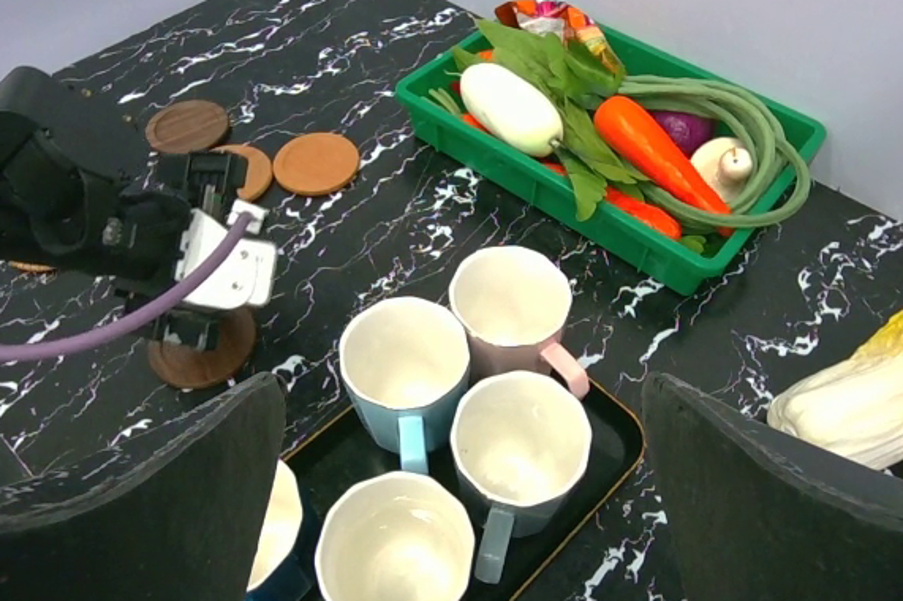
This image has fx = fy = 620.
Projected onto the approach axis, the distance from the fingertips to the pink cup seen at (510, 296) comes to 0.212m.
The approach depth from the fingertips to the yellow cabbage seen at (897, 400) is about 0.144m.
Measured against the claw, the light blue cup seen at (405, 351) lies left.
From the hand's current position, the pink cup seen at (510, 296) is to the right.
